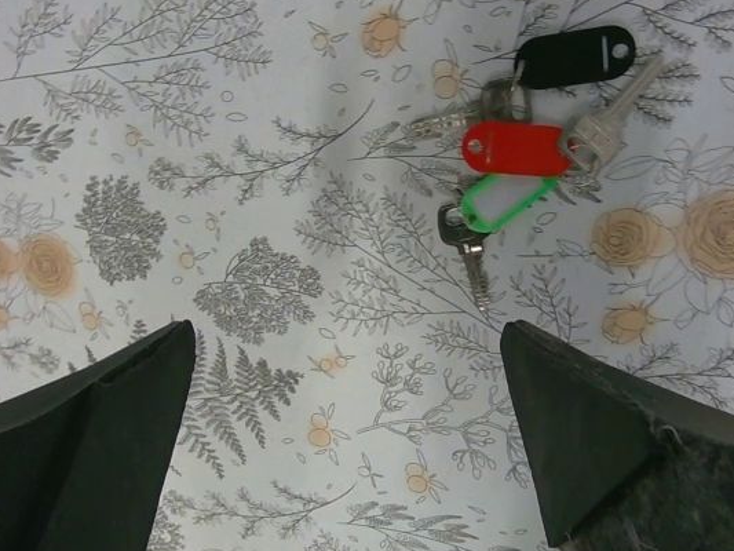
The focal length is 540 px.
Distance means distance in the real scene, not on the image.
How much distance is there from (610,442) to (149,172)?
0.267 metres

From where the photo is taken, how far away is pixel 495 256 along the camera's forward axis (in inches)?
10.02

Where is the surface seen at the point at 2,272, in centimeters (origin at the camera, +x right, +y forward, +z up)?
(-22.8, 32.8, 0.2)

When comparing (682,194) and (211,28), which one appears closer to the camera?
(682,194)

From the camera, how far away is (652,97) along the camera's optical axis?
0.737 feet

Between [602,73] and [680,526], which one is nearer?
[680,526]

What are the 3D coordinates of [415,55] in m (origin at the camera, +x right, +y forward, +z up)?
(0.022, 0.243, 0.100)

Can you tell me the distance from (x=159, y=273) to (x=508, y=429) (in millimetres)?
205

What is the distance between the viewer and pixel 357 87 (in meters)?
0.252

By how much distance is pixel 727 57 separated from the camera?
0.215 meters

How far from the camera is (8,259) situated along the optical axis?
32.5 cm

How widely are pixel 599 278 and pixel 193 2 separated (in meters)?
0.237

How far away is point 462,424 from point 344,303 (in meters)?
0.086

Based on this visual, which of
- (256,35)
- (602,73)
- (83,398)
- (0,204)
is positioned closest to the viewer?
(83,398)

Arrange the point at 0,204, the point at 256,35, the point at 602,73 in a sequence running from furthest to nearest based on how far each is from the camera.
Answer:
1. the point at 0,204
2. the point at 256,35
3. the point at 602,73

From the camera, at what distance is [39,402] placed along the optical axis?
3.42 inches

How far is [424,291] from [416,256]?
0.057ft

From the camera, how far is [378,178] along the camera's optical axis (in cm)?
25.9

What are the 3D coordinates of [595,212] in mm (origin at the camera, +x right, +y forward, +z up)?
(101, 240, 28)

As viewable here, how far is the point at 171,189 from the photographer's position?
11.30 inches

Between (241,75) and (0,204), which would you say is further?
(0,204)

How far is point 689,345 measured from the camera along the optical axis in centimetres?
24.3

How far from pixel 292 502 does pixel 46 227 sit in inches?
8.55
